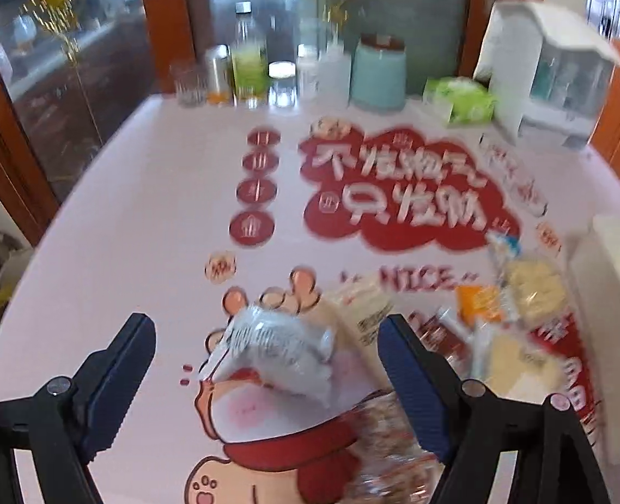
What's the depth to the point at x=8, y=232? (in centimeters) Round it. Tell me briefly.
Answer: Roughly 92 cm from the viewpoint.
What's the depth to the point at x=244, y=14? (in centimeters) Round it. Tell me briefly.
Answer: Roughly 46 cm from the viewpoint.
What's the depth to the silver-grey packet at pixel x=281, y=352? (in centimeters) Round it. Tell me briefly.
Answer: Roughly 24 cm from the viewpoint.
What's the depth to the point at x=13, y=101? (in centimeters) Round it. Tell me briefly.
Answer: Roughly 66 cm from the viewpoint.
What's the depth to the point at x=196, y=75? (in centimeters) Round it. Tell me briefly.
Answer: Roughly 54 cm from the viewpoint.
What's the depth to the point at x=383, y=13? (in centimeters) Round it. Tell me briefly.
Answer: Roughly 53 cm from the viewpoint.
